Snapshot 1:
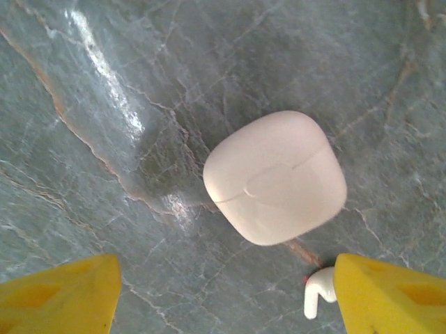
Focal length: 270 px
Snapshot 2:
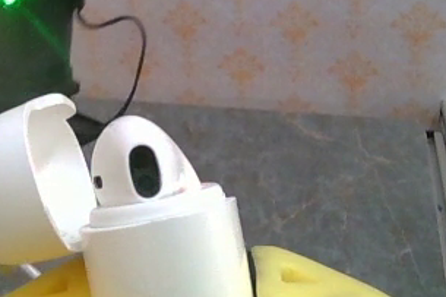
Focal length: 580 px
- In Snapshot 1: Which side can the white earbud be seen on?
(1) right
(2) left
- 1
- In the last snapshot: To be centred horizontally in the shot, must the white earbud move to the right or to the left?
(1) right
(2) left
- 1
